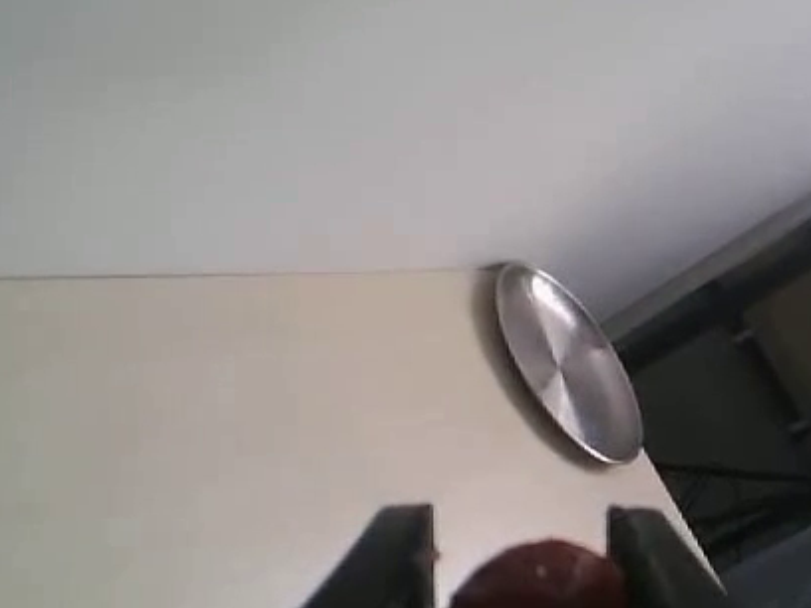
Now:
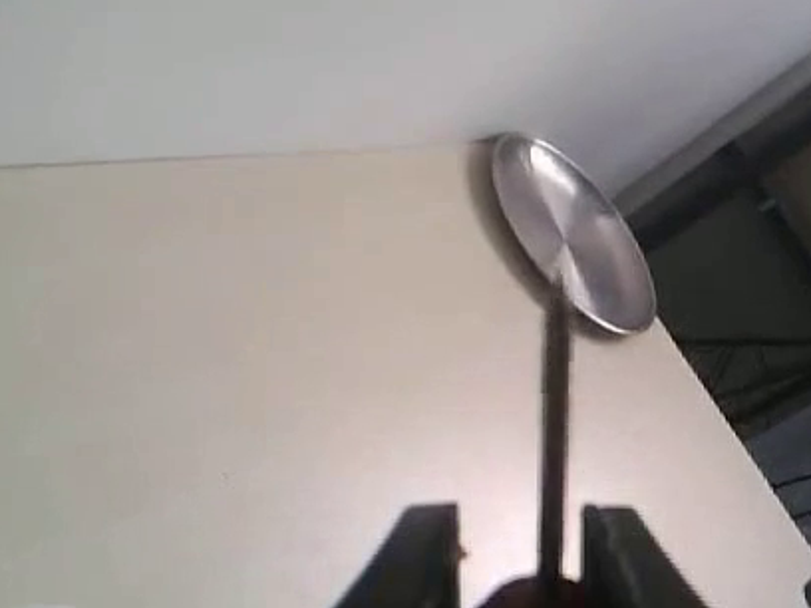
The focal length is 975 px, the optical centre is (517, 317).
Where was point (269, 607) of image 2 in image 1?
out of view
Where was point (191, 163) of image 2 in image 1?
[226, 281]
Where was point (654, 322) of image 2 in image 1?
[640, 454]
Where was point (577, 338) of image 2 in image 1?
[567, 465]
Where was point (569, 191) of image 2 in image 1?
[566, 322]
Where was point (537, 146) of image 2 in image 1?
[538, 276]
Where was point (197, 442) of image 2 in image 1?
[214, 550]
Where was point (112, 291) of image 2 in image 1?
[148, 400]
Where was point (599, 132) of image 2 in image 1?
[594, 265]
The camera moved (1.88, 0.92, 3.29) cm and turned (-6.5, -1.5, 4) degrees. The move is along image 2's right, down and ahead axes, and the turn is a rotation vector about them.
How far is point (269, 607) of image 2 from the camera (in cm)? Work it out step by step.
Match in image 1: out of view, so can't triangulate
Depth ≈ 40.7 cm
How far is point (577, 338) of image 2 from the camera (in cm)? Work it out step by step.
Match in image 1: (567, 465)
Lens distortion: small
With the camera's turn undone = (567, 465) rotated by (6.5, 1.5, -4) degrees = (598, 349)
Parallax in x = 598 − 577 = 21 px
Pixels from centre = 598 − 517 = 81 px
Depth = (focal length × move right − pixels from centre × move ahead) / parallax = (975 × 1.88 − 81 × 3.29) / 21 = (1833 − 266.49) / 21 = 1566.51 / 21 = 74.6 cm
